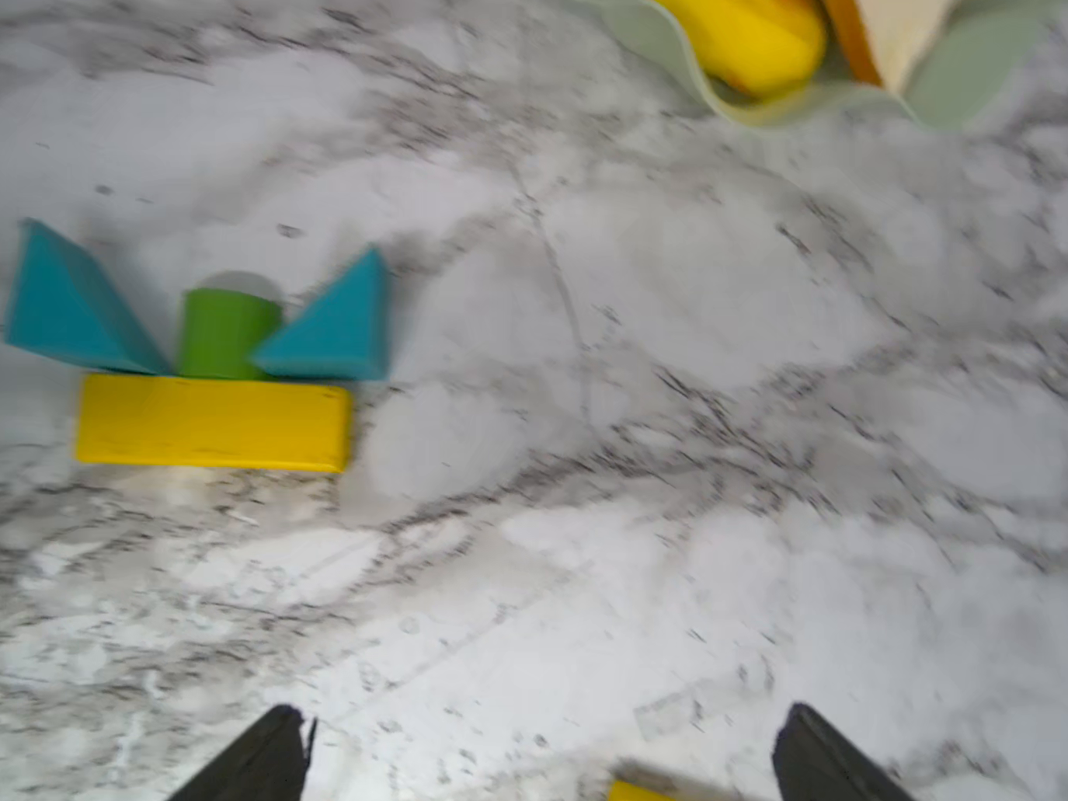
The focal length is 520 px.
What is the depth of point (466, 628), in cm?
20.4
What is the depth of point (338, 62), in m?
0.23
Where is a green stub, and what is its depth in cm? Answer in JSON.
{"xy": [230, 321], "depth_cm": 19.2}
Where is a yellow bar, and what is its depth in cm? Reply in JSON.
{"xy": [147, 422], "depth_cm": 18.6}
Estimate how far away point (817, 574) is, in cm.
22.0
